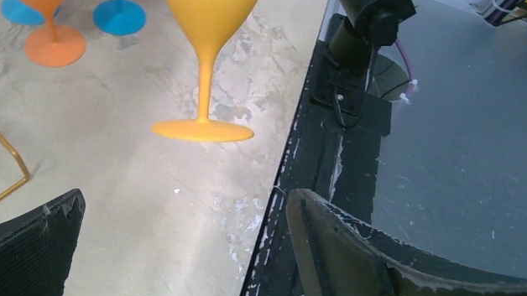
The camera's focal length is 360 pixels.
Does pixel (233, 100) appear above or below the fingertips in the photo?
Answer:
above
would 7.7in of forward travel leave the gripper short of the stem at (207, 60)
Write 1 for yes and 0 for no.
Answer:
0
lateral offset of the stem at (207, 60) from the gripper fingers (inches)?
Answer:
right by 0.2in
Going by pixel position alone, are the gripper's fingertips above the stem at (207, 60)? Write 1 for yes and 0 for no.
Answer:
0
